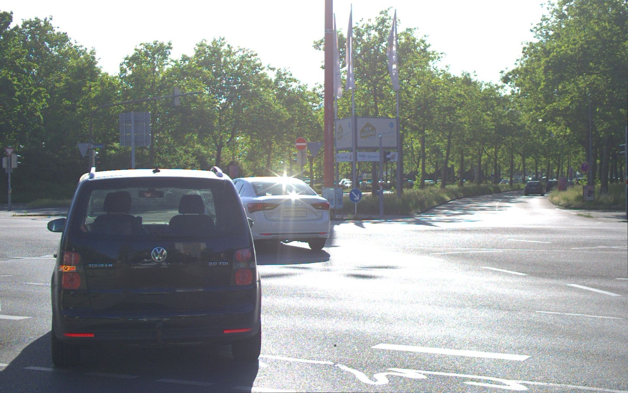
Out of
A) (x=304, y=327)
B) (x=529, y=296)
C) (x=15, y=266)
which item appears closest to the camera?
(x=304, y=327)

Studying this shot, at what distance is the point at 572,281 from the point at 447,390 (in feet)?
26.7

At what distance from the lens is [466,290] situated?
1498 cm

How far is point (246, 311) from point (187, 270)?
54 cm

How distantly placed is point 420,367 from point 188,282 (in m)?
2.18

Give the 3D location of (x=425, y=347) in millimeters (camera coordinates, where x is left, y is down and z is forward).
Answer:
(-1037, 1415, 10279)

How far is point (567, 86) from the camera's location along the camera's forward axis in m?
59.1

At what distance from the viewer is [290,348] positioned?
10.3m

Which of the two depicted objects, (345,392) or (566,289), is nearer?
(345,392)

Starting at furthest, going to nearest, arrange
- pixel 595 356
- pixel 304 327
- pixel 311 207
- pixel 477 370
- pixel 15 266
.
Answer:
pixel 311 207 > pixel 15 266 > pixel 304 327 > pixel 595 356 > pixel 477 370

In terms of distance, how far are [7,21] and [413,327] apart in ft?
225

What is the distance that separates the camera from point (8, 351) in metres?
10.2

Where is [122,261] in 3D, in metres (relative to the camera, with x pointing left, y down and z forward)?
(1.40, 0.51, 8.26)

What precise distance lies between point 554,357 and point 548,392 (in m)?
1.48

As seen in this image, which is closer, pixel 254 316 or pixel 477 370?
pixel 254 316

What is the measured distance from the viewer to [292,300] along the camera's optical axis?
13950mm

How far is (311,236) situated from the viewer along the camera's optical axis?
2079 cm

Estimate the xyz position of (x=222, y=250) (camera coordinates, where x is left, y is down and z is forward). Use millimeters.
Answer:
(666, 431, 8355)

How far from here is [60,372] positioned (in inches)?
344

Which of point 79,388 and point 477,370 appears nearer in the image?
point 79,388

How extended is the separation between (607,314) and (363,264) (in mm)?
6937

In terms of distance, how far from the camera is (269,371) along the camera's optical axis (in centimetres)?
884

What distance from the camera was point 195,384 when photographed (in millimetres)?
8396
